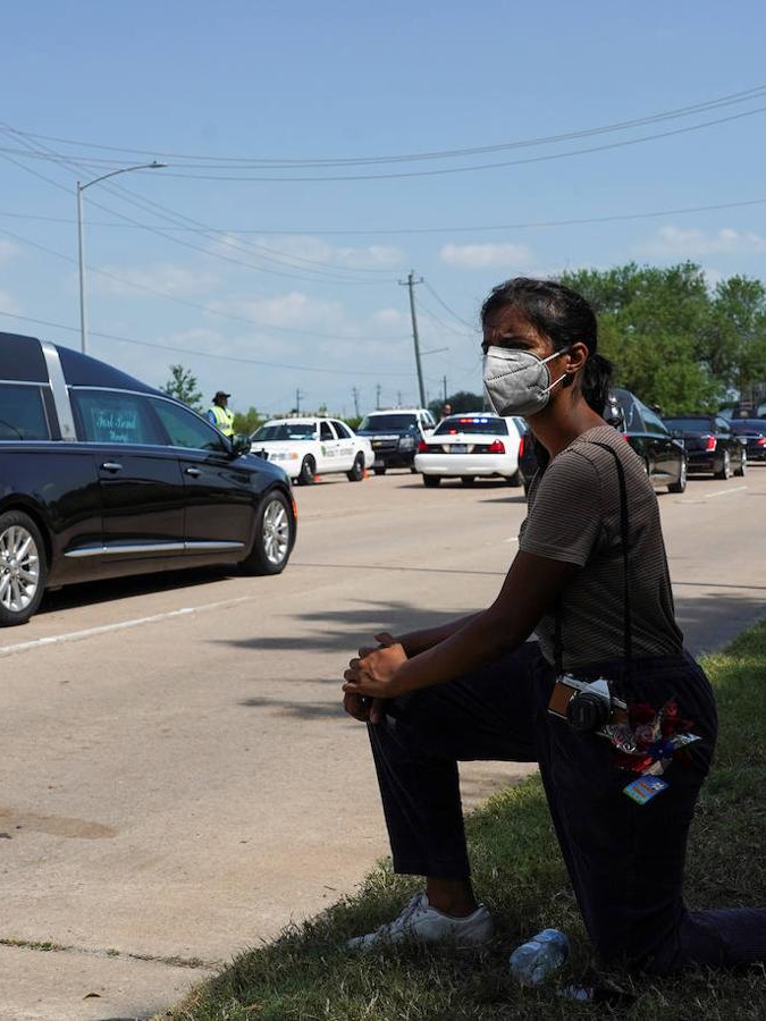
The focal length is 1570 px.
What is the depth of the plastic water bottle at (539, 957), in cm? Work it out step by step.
Opposite edges: (512, 976), (567, 938)
Real span ≈ 15.0 cm
Apparent span = √((567 - 512)² + (976 - 938)²) = 67 px
Distance from the camera = focal length · real span / apparent span = 1570 · 15.0 / 67 = 351.5 cm
